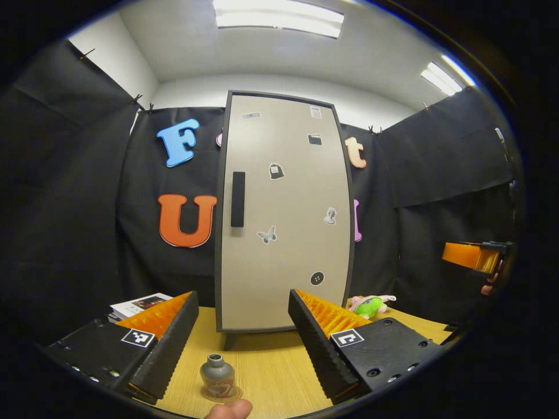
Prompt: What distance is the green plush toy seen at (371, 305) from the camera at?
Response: The camera is 53.5 cm from the green plush toy seen at (371, 305).

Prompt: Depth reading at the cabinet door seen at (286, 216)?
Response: It's about 45.6 cm away.

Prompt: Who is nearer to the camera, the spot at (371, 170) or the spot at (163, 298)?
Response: Should be the spot at (163, 298).

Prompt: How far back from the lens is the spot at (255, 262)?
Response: The camera is 42.2 cm from the spot at (255, 262).

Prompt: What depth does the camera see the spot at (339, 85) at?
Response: Around 141.0 cm.

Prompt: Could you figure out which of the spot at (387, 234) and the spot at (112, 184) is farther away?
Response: The spot at (387, 234) is further.

